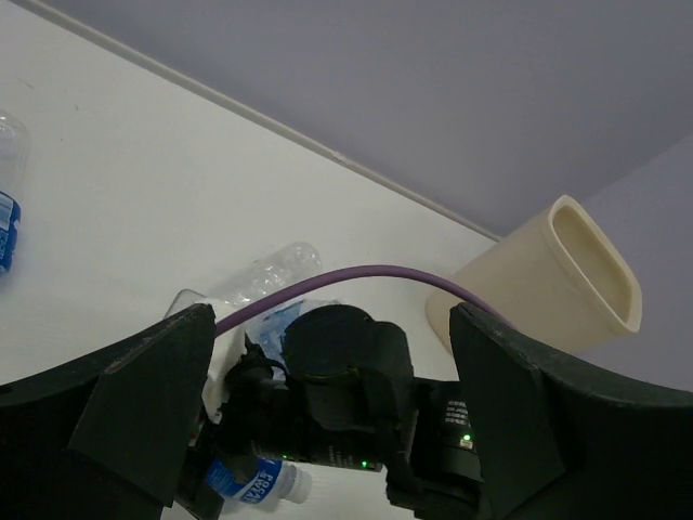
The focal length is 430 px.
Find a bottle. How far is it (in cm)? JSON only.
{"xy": [277, 479], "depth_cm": 40.7}
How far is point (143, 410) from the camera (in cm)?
10.0
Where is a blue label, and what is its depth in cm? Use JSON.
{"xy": [11, 211], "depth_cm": 37.3}
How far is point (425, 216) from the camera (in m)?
0.901
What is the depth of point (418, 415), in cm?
28.1
